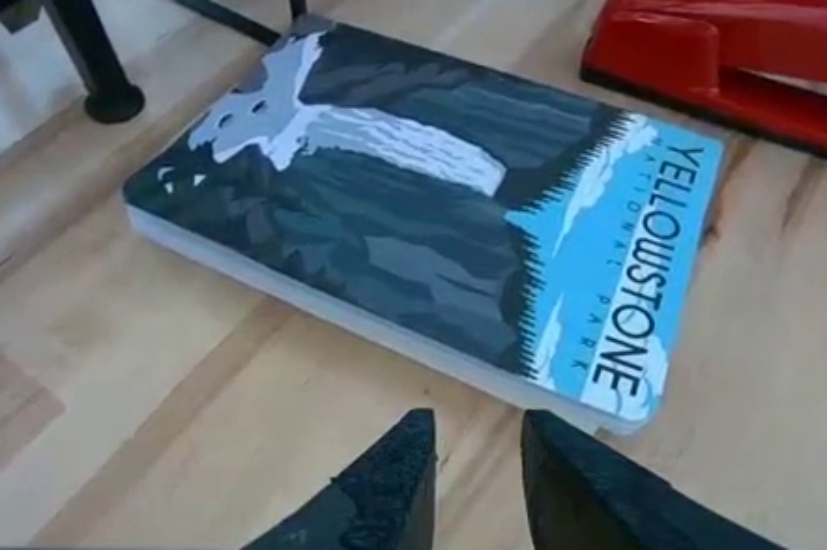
[request] To center the gripper's aim on the book at (451, 204), which vertical direction in the camera picture?
[reply] up
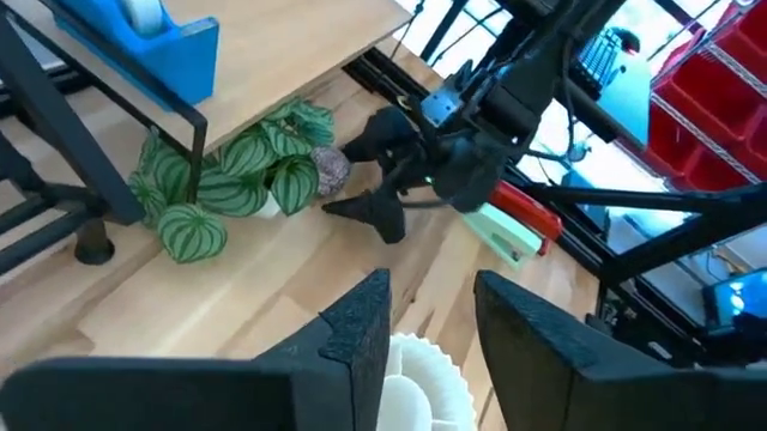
[request] To center the gripper's aim on the blue tape dispenser at (174, 49), which vertical direction in the camera picture?
[reply] up
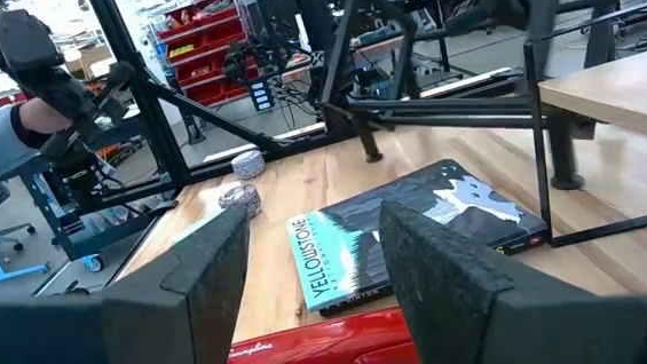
[request] To center the gripper's aim on the book at (332, 232), which vertical direction in the camera picture?
[reply] down
